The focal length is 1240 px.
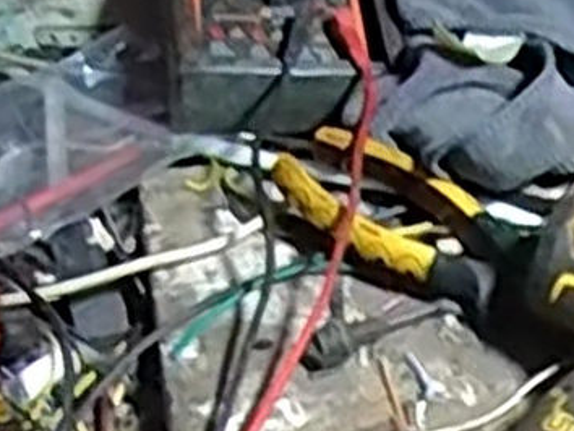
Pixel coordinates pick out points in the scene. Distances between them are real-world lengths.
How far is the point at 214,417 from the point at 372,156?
0.134 meters

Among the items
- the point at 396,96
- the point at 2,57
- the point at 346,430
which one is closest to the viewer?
the point at 346,430

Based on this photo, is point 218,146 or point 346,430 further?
point 218,146

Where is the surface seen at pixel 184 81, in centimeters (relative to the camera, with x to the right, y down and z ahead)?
(-4.5, -5.8, 54.0)

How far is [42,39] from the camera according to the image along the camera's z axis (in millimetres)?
648

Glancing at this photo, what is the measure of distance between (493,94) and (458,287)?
86 mm

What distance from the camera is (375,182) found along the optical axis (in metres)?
0.521

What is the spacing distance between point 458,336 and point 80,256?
16.1 centimetres

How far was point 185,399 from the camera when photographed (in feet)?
1.479

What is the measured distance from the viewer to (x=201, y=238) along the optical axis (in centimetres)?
51.4

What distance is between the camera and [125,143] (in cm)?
56.7

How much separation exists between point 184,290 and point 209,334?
30 millimetres

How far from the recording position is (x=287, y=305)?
1.602ft

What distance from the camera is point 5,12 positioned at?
0.639 metres

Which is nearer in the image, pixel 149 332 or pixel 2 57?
pixel 149 332

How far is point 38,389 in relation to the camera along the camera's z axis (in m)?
0.473

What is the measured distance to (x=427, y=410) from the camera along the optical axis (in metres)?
0.443

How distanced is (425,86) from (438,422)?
148mm

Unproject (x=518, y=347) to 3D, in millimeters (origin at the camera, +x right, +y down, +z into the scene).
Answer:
(86, 49, 464)

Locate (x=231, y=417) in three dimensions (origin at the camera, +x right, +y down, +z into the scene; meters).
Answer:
(-0.019, 0.069, 0.437)

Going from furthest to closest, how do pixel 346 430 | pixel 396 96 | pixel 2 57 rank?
pixel 2 57
pixel 396 96
pixel 346 430

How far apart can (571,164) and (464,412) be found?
116 mm
